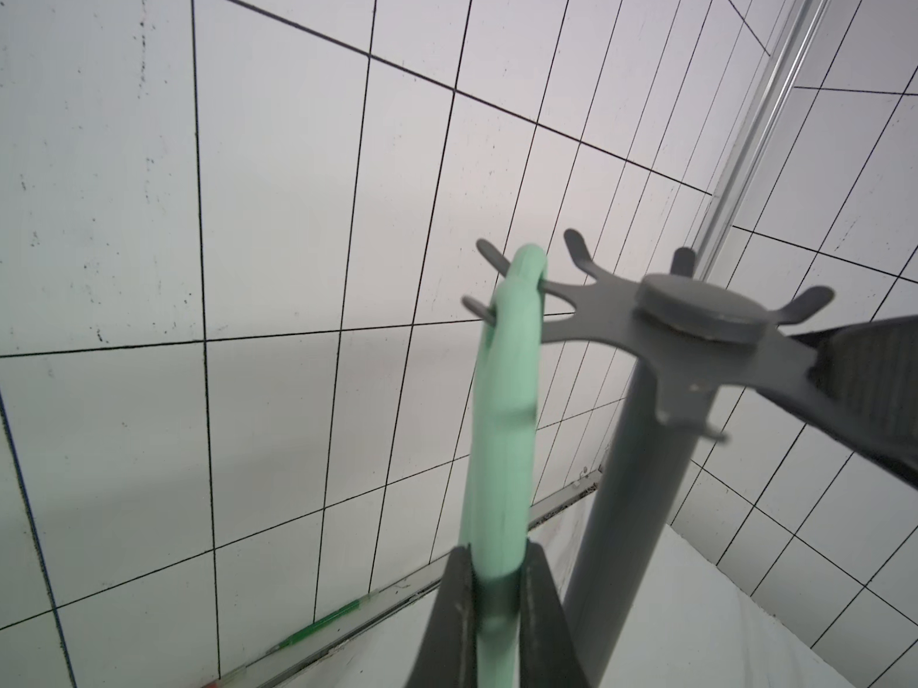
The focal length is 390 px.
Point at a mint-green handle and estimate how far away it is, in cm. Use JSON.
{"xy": [495, 545], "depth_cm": 7.8}
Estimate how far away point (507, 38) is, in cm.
26.6
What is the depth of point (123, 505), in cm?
24.8
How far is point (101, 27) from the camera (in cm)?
16.0
